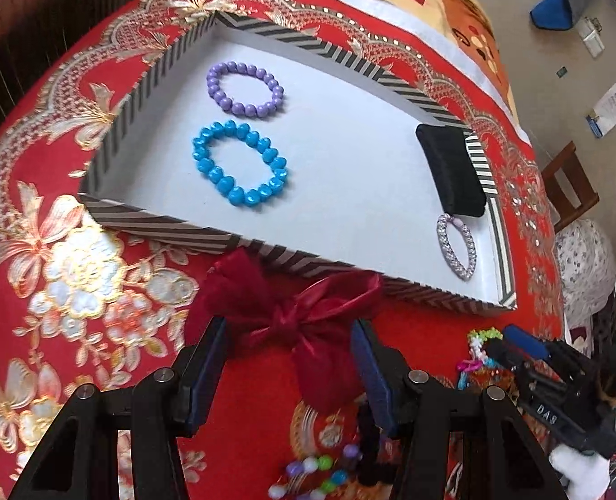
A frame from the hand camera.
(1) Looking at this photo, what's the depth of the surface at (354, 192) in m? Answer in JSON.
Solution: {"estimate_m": 0.202}
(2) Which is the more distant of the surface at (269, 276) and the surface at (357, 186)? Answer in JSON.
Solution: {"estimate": "surface at (357, 186)"}
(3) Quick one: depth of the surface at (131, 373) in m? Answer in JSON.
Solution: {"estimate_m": 0.109}
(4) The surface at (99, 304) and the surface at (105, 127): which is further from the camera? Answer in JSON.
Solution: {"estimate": "surface at (105, 127)"}
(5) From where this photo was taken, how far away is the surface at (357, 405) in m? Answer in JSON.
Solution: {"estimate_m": 0.152}
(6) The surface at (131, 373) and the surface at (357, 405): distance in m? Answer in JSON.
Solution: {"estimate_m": 0.132}
